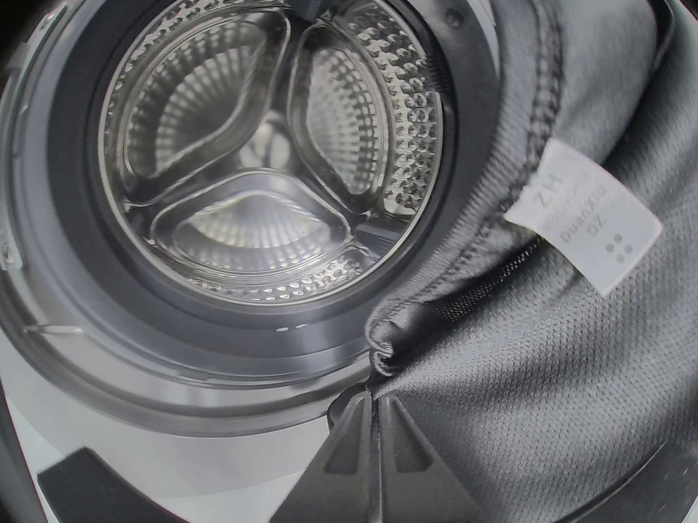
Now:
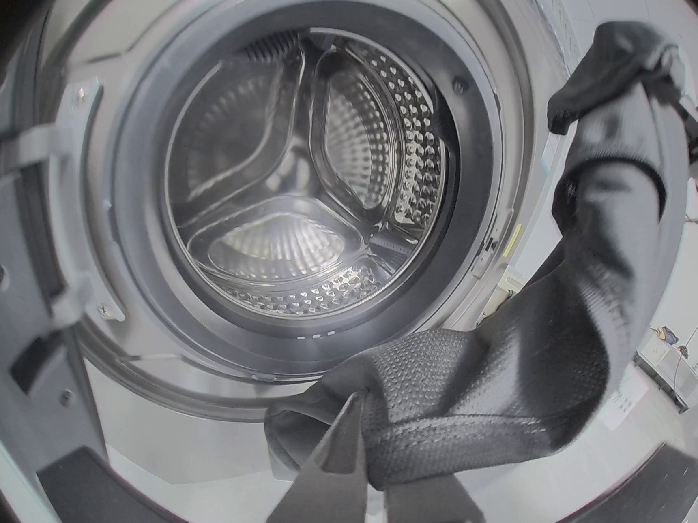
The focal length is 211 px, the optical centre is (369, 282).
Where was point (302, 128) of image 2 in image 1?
[282, 104]
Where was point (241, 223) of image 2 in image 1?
[210, 202]
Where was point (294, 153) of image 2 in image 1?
[271, 127]
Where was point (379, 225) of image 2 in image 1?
[367, 214]
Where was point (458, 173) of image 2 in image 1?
[457, 128]
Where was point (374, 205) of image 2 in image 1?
[362, 191]
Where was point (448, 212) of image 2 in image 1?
[447, 176]
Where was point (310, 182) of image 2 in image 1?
[290, 161]
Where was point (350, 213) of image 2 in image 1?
[335, 198]
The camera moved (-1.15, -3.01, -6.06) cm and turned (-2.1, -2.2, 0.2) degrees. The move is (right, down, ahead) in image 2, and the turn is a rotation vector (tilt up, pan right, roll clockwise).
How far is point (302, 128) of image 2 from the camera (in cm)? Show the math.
In image 1: (282, 104)
Lens distortion: too large to triangulate
Depth ≈ 31.1 cm
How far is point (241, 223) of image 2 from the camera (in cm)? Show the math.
In image 1: (210, 202)
Lens distortion: too large to triangulate
Depth ≈ 35.2 cm
